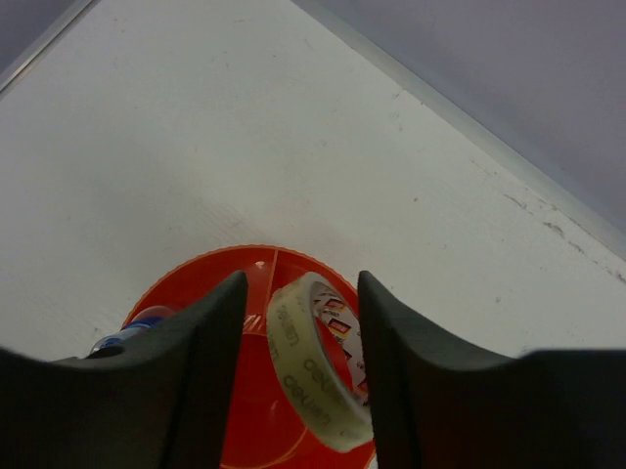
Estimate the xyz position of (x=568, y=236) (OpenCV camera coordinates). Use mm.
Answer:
(214, 0, 324)

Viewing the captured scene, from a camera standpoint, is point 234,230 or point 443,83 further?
point 443,83

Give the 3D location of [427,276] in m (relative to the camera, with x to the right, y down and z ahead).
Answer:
(0.088, 0.031, 0.309)

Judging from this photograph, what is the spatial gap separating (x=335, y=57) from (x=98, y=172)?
0.22 m

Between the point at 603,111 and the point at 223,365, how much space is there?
0.29m

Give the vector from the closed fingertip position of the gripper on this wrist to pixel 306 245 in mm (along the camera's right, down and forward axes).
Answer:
(-2, -18, 156)

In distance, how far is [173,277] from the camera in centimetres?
20.1

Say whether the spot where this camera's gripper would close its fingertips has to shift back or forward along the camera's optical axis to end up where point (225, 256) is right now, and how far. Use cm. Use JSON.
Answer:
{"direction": "forward", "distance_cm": 5.9}

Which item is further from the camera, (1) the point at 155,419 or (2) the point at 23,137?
(2) the point at 23,137

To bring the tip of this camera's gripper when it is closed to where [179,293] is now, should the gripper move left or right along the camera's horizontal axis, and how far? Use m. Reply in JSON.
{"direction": "left", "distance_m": 0.067}

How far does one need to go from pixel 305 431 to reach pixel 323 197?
0.18 meters

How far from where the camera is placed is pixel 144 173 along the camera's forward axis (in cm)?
30.2

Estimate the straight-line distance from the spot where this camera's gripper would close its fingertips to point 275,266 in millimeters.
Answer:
62

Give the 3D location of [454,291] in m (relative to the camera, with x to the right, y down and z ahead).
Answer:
(0.110, 0.044, 0.309)

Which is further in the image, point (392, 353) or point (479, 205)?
point (479, 205)

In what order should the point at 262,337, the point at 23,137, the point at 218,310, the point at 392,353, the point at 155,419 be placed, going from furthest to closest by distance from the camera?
the point at 23,137
the point at 262,337
the point at 218,310
the point at 392,353
the point at 155,419

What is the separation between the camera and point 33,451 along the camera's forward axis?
4.5cm

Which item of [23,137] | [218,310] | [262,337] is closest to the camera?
[218,310]

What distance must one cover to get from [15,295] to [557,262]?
43.1cm

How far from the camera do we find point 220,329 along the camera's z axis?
0.374 feet

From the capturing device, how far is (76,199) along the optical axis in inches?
11.61

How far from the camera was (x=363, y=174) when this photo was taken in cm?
31.6

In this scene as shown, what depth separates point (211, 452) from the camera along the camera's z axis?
104mm

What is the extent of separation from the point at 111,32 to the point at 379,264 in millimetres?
294

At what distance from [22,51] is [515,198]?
0.44 metres

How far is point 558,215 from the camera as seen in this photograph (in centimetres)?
32.6

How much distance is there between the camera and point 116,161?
30.1 centimetres
